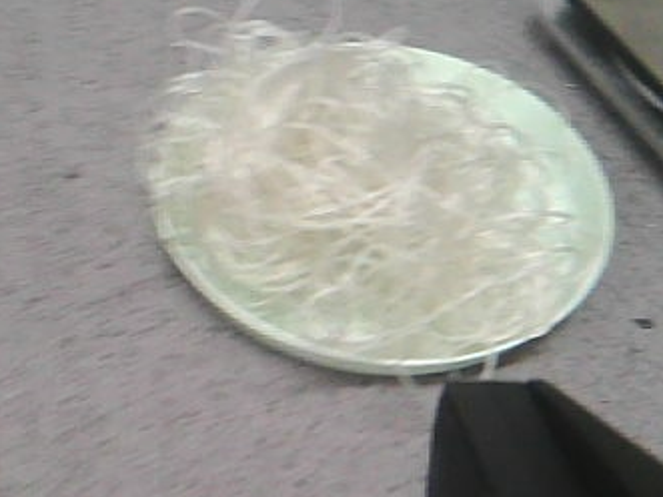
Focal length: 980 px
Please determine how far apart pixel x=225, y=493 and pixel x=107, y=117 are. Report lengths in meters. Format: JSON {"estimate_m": 0.198}
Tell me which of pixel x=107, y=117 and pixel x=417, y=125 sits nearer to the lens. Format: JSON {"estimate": "pixel x=417, y=125"}
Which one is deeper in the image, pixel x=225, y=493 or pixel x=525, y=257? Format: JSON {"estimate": "pixel x=525, y=257"}
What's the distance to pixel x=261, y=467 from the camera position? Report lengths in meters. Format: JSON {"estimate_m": 0.332}
